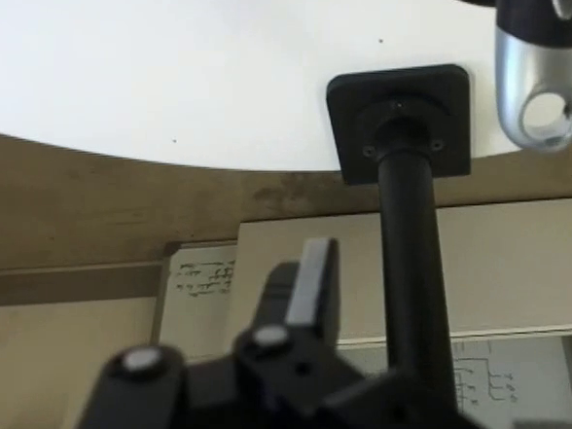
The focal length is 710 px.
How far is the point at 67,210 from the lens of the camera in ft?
5.299

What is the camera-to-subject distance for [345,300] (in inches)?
57.04

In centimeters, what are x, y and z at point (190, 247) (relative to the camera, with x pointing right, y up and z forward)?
(-20.9, -7.3, 166.4)

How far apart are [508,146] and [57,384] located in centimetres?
136.1

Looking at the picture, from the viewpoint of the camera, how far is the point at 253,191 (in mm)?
1538

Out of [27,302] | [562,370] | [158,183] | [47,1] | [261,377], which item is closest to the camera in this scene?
[261,377]

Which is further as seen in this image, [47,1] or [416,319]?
[47,1]

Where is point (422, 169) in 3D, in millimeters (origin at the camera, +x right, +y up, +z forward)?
(69, 23, 356)

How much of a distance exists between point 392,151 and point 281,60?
0.073 m

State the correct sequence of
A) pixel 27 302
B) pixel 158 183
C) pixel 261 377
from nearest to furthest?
pixel 261 377
pixel 158 183
pixel 27 302

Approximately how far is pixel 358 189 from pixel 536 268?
1.319 feet

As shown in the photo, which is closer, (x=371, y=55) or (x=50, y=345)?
(x=371, y=55)

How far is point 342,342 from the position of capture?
1.412 m

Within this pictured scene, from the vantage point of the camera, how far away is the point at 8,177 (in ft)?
5.084

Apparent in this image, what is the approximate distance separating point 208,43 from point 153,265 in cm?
138.3

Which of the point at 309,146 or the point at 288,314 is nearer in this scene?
the point at 288,314

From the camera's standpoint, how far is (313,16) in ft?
1.108

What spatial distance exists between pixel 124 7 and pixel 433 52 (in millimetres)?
148

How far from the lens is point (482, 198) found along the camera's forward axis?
1479mm

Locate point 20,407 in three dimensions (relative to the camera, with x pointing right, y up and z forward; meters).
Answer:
(-0.521, -0.385, 1.553)

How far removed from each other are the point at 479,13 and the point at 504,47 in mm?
175

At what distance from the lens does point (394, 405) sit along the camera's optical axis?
0.093 m

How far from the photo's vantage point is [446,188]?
146.4 centimetres
